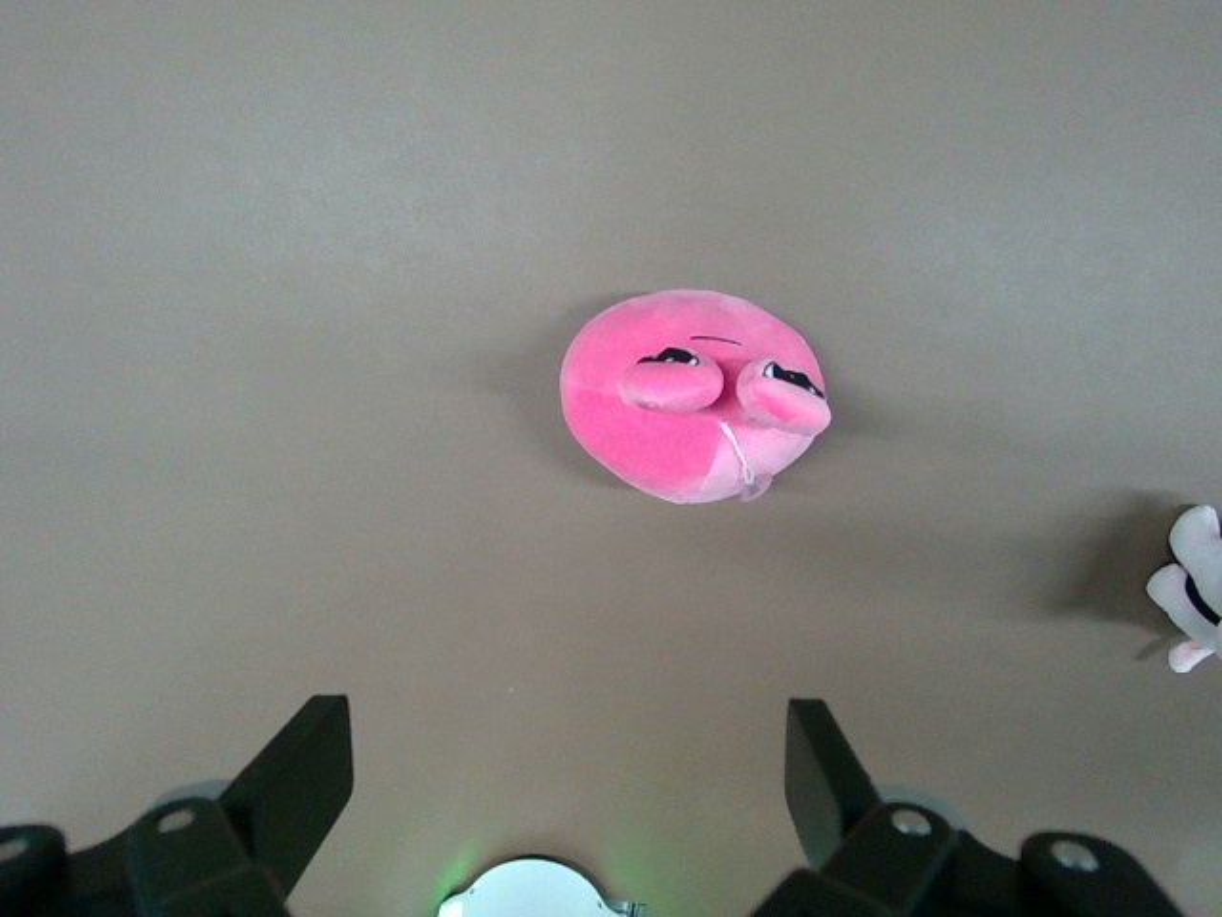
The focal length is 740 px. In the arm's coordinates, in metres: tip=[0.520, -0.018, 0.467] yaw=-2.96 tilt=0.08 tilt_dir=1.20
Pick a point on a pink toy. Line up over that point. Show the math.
Pink toy: pixel (690, 386)
Where the gripper would land: (622, 476)
Offset right in the picture: about 0.042 m
Offset up in the picture: about 0.068 m
Picture right, in the arm's axes = (cos(yaw), sin(yaw)) = (cos(-2.96), sin(-2.96)) = (-0.984, -0.181)
Picture up, in the arm's axes = (-sin(yaw), cos(yaw)) = (0.181, -0.984)
Move = offset right * picture right + offset up * picture up = 0.042 * (-0.984, -0.181) + 0.068 * (0.181, -0.984) = (-0.029, -0.075) m
New position = tip + move = (0.520, -0.018) + (-0.029, -0.075) = (0.491, -0.093) m
Distance to move = sqrt((-0.029)^2 + (-0.075)^2) = 0.080 m
Lined up before the move (within 0.02 m)? 0.080 >= 0.02, so no
